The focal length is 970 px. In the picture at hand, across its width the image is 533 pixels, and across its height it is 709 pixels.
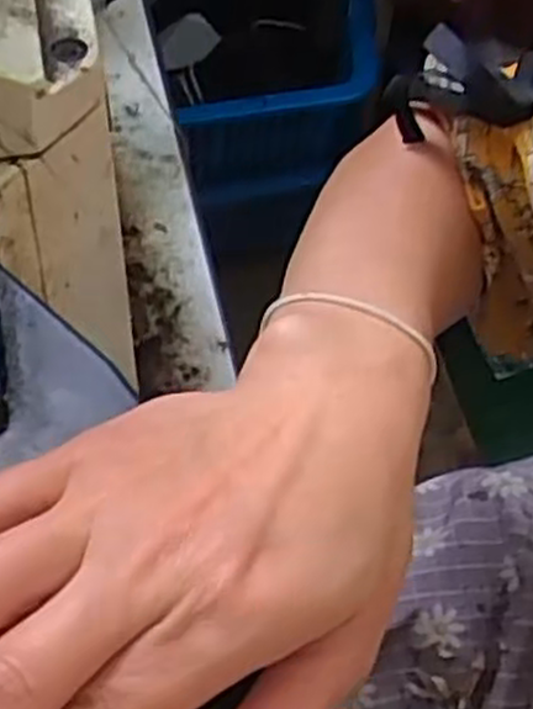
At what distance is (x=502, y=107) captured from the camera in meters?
0.362

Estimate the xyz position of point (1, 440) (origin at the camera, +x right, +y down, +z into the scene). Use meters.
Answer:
(-0.072, 0.024, 0.258)

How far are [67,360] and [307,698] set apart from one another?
0.396 ft

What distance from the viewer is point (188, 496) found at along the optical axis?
0.695 feet

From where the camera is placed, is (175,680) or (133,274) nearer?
(175,680)

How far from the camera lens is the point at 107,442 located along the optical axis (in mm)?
229

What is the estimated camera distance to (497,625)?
1.762 ft

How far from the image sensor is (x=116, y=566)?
19.7 cm

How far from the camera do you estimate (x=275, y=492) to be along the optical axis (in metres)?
0.217

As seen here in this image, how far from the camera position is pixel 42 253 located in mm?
346

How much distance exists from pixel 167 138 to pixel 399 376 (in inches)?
14.83

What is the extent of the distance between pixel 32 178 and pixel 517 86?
17.7 cm

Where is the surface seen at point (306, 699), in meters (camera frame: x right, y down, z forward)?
(0.009, 0.075, 0.208)

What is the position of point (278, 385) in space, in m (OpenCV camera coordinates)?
(0.003, 0.008, 0.252)

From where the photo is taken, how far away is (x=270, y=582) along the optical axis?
20.1 centimetres

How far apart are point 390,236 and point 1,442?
0.485 ft

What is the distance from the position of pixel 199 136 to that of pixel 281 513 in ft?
3.225

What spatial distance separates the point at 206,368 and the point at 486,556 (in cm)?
19.8

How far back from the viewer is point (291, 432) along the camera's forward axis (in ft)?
0.772
